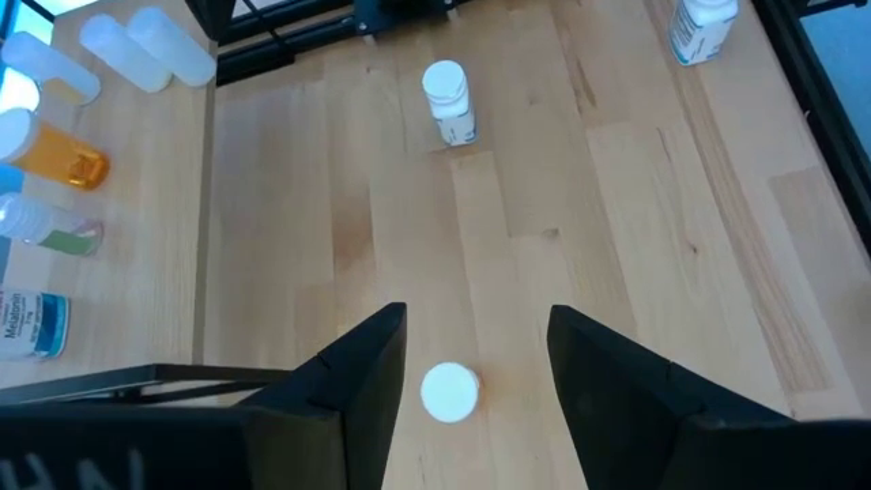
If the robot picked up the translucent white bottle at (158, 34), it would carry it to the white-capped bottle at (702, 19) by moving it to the right in the frame.
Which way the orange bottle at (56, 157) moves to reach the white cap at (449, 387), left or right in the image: right.
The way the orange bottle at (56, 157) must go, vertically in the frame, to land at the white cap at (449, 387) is down.
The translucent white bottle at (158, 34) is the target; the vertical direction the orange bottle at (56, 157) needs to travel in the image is up.
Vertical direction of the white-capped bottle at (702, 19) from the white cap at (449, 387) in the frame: up
